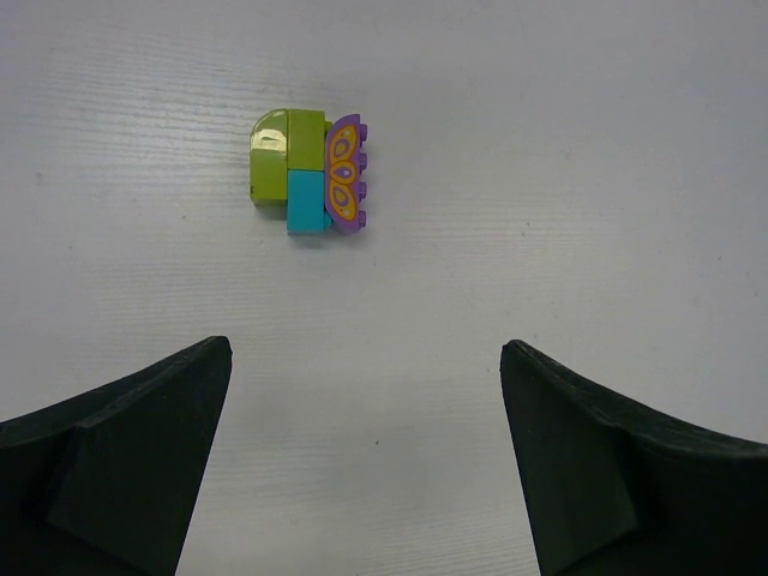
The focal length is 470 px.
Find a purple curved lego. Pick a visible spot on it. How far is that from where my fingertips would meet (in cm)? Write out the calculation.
Where the fingertips would meet: at (361, 348), depth ≈ 14.9 cm
Purple curved lego: at (358, 159), depth ≈ 25.1 cm
Forward = object depth - fingertip depth = 25.1 - 14.9 = 10.2 cm
Right of the fingertips ≈ -0.6 cm
Down from the fingertips ≈ -9.0 cm
Distance = √(forward² + right² + down²) = √(10.2² + (-0.6)² + (-9.0)²) = 13.6 cm
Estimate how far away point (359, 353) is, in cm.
28.8
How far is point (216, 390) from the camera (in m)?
0.14
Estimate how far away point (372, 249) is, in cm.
28.6
